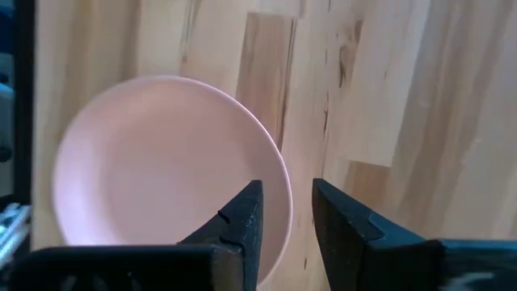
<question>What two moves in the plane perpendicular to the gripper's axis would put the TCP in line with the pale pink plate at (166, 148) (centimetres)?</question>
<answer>9.6 cm left / 2.7 cm down.</answer>
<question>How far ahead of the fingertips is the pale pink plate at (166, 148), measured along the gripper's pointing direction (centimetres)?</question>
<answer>About 11.6 cm.</answer>
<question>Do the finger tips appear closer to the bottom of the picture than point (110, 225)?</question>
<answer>No.</answer>
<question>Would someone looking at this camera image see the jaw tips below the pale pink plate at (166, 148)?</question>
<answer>Yes.</answer>
